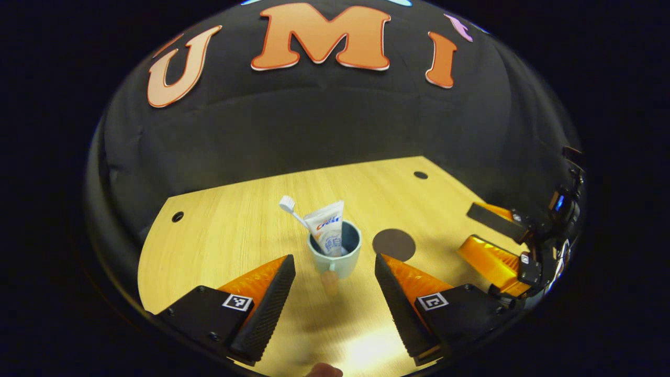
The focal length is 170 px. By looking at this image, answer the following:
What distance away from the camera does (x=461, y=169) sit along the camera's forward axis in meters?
0.704

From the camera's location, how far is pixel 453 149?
0.650 metres

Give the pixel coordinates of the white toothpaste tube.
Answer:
(327,226)

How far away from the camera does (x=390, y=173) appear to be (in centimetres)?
59.7

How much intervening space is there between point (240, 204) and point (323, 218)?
15.11 inches

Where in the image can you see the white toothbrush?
(290, 209)

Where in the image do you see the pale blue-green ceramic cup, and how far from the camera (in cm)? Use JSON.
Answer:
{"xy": [345, 265], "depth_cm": 23.5}

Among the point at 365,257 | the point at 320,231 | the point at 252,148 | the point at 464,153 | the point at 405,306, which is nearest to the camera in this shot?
the point at 405,306

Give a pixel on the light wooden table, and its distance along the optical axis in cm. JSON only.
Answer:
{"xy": [225, 235], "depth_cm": 35.8}

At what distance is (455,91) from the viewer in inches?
16.65

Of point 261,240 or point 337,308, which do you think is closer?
point 337,308

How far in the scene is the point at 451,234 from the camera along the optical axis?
35.5cm

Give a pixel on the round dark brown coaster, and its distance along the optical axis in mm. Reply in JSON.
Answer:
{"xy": [393, 244], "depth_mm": 344}

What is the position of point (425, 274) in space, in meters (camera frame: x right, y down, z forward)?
(0.069, 0.070, 0.099)

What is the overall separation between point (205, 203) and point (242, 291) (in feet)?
1.795

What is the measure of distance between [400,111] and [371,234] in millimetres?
451

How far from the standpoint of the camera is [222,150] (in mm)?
425

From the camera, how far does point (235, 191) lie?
1.684 ft

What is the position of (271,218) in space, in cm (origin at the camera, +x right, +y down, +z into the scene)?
(-16.8, 7.9, 42.3)

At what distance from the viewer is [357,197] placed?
1.610 ft

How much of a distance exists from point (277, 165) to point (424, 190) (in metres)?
0.513

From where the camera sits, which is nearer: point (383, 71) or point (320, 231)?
point (320, 231)
